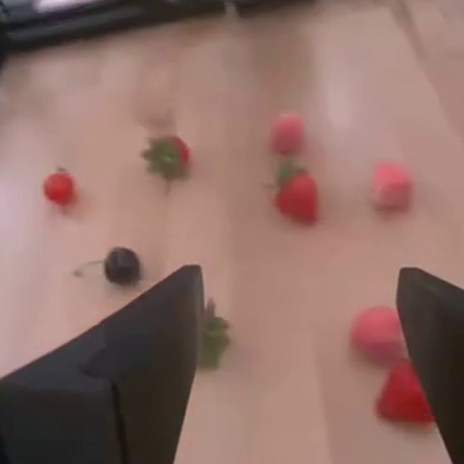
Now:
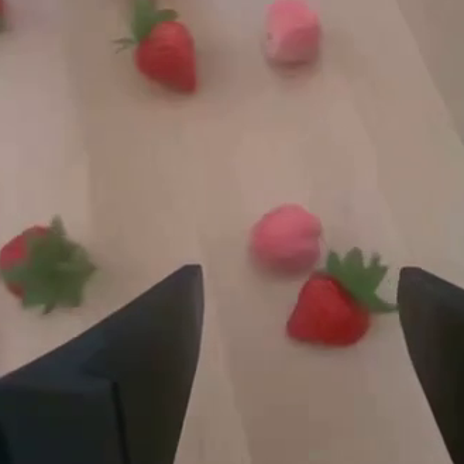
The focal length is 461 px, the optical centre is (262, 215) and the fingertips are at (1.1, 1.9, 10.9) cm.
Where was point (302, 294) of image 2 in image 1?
[388, 379]
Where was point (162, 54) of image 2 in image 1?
[295, 196]
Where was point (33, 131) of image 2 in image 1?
[199, 243]
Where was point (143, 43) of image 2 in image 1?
[282, 188]
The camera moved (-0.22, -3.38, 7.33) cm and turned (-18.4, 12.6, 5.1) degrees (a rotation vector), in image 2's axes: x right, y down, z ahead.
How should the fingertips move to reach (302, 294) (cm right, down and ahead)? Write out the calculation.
Same point in image 1: (388, 379)
Lens distortion: small
Corrected for the turn = (388, 379) rotated by (18.4, -12.6, -5.1) degrees = (286, 215)
Parallax in y = 215 − 294 = -79 px
Pixels from centre = 215 − 215 = 0 px
Depth = (focal length × move down − pixels from centre × move ahead) / parallax = (461 × (-3.38) − 0 × 7.33) / (-79) = (-1558.18 − 0) / (-79) = -1558.18 / (-79) = 19.7 cm
Right of the camera = (x − centre x) × depth / focal length = (302 − 262) × 19.7 / 461 = 1.7 cm
Down from the camera = (y − centre y) × depth / focal length = (294 − 215) × 19.7 / 461 = 3.4 cm
From the fingertips = (right, down, depth) − fingertips = (1.7, 3.4, 19.7) − (1.1, 1.9, 10.9) = (0.6, 1.5, 8.8) cm
If I closed now, would that point be between the fingertips? no
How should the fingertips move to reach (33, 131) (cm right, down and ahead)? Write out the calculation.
Same point in image 1: (199, 243)
Lens distortion: small
Corrected for the turn = (199, 243) rotated by (18.4, -12.6, -5.1) degrees = (82, 100)
Parallax in x = 82 − 33 = 49 px
Pixels from centre = 82 − 262 = -180 px
Depth = (focal length × move right − pixels from centre × move ahead) / parallax = (461 × (-0.22) − (-180) × 7.33) / 49 = (-101.42 − (-1319.4)) / 49 = 1217.98 / 49 = 24.9 cm
Right of the camera = (x − centre x) × depth / focal length = (33 − 262) × 24.9 / 461 = -12.4 cm
Down from the camera = (y − centre y) × depth / focal length = (131 − 215) × 24.9 / 461 = -4.5 cm
From the fingertips = (right, down, depth) − fingertips = (-12.4, -4.5, 24.9) − (1.1, 1.9, 10.9) = (-13.5, -6.4, 14.0) cm
If I closed now, would that point be between the fingertips? no
